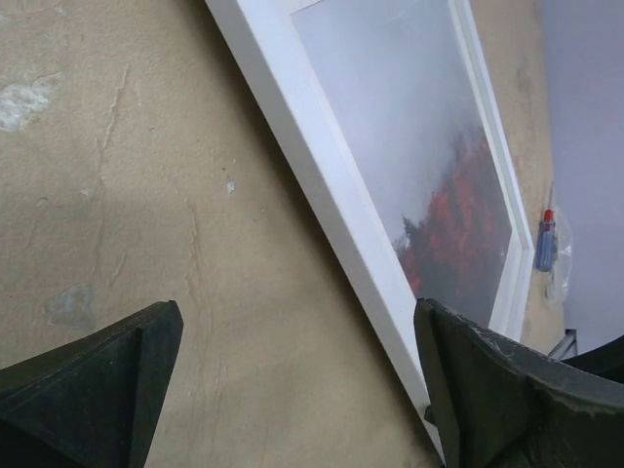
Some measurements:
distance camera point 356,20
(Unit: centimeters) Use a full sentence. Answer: The camera sees point 356,20 at a depth of 28.2cm.
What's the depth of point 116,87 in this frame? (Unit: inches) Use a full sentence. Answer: The distance from the camera to point 116,87 is 6.3in.
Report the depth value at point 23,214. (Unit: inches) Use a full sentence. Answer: From the lens, point 23,214 is about 5.4in away.
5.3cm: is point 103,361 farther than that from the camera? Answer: Yes.
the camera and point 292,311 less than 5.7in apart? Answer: No.
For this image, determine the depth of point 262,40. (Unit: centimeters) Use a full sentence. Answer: Measured from the camera, point 262,40 is 18.1cm away.
